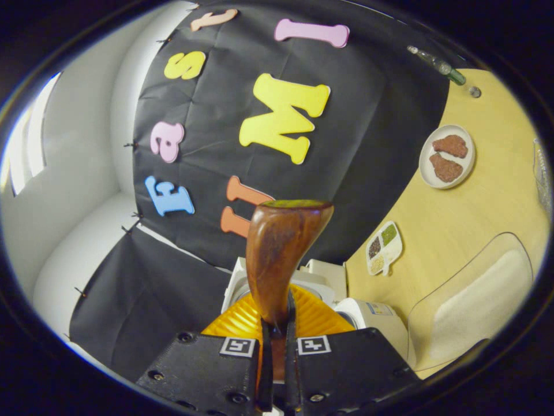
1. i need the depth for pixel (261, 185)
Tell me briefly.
Maybe 0.735 meters.
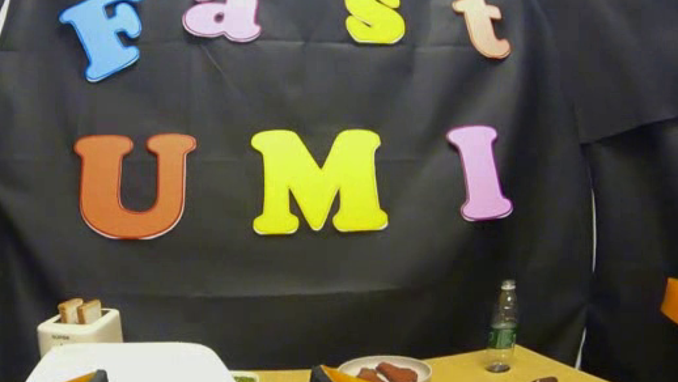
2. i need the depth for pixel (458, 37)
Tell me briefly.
Maybe 1.226 meters.
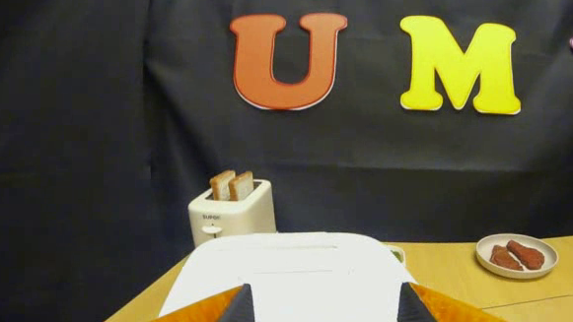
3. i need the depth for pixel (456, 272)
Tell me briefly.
Maybe 0.532 meters.
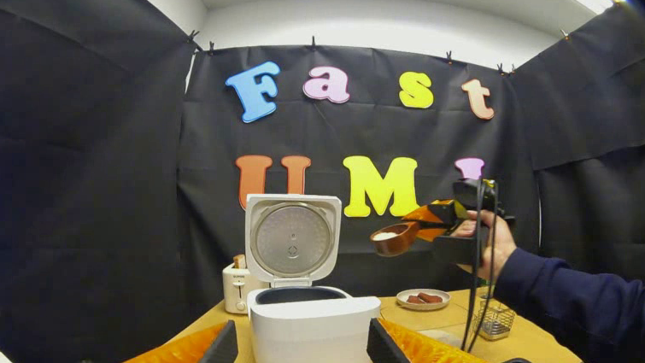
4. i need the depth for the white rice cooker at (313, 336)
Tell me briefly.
Maybe 0.354 meters.
